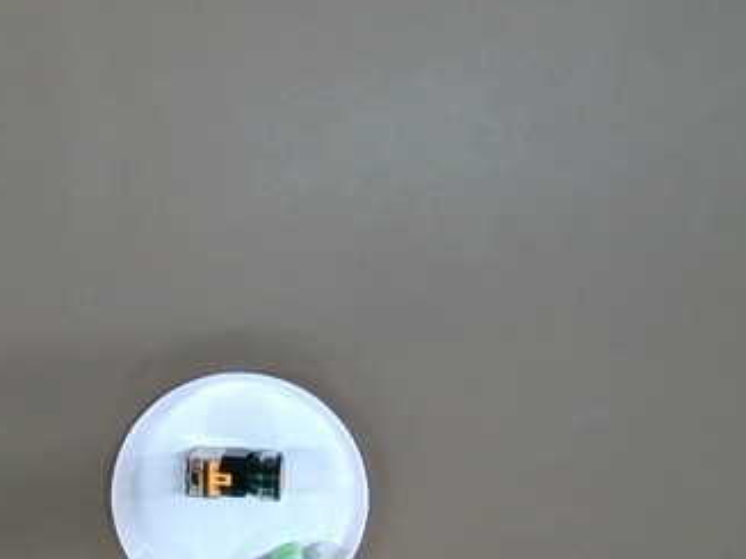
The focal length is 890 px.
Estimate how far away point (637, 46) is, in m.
0.61
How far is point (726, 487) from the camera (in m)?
0.64
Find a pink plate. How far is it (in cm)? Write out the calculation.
Position in the image: (156, 532)
Opposite edges: (110, 497), (368, 497)
Apparent size = 368 - 110 = 258 px
Actual size ≈ 18.6 cm
Depth = focal length · actual size / apparent size = 890 · 18.6 / 258 = 64.2 cm
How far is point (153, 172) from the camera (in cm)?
62.5
